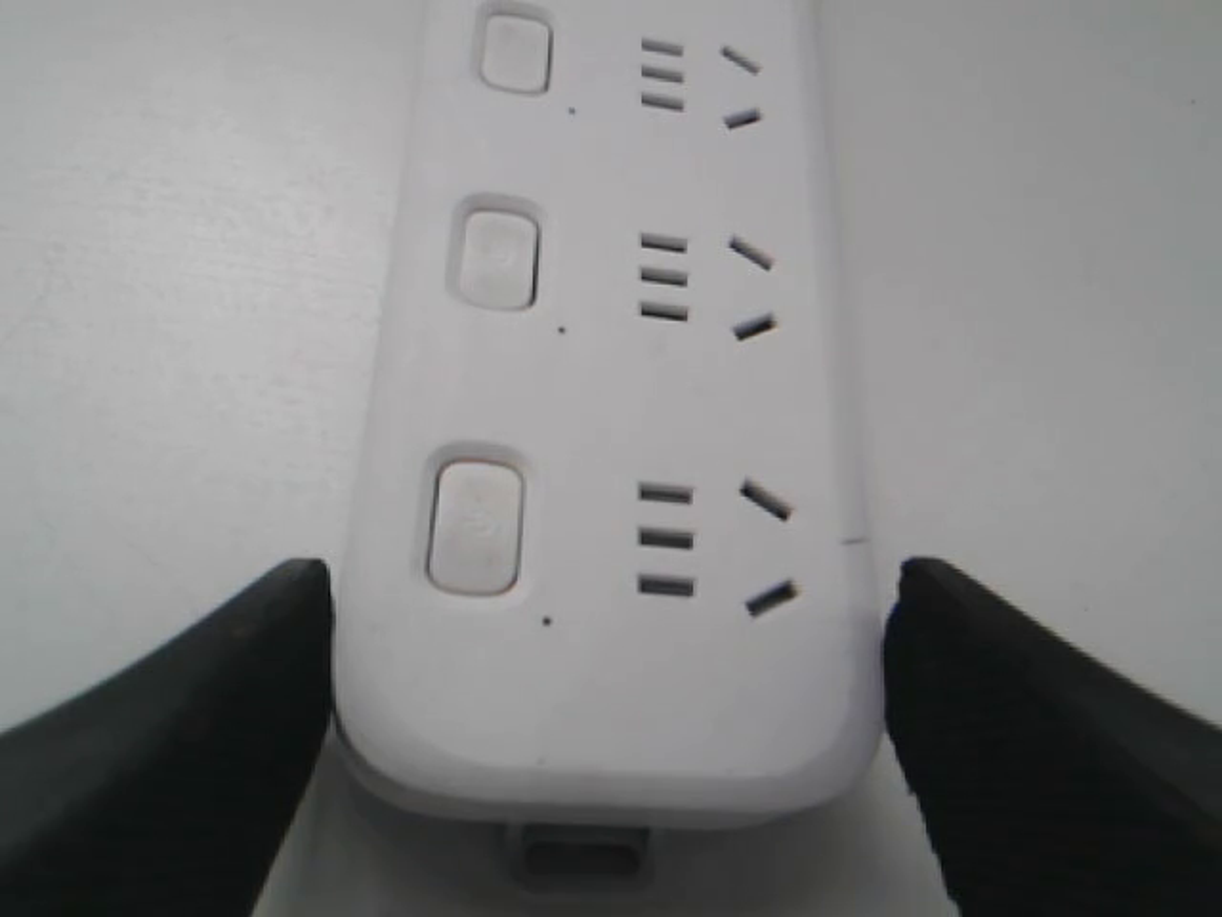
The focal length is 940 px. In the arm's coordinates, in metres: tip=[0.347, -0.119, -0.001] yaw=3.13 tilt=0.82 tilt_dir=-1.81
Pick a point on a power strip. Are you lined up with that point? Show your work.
Power strip: pixel (613, 707)
Going straight down, the gripper lands at: (620, 666)
Offset right in the picture ≈ -0.003 m
Offset up in the picture ≈ -0.006 m
Picture right, in the arm's axes = (cos(yaw), sin(yaw)) = (cos(3.13), sin(3.13)) = (-1.000, 0.012)
Picture up, in the arm's axes = (-sin(yaw), cos(yaw)) = (-0.012, -1.000)
Move = offset right × picture right + offset up × picture up = -0.003 × (-1.000, 0.012) + (-0.006) × (-0.012, -1.000) = (0.003, 0.006) m
Goal = tip + move = (0.347, -0.119) + (0.003, 0.006) = (0.350, -0.113) m
Distance to move = √(0.003² + 0.006²) = 0.007 m
Lined up (within 0.02 m)? 0.007 < 0.02, so yes
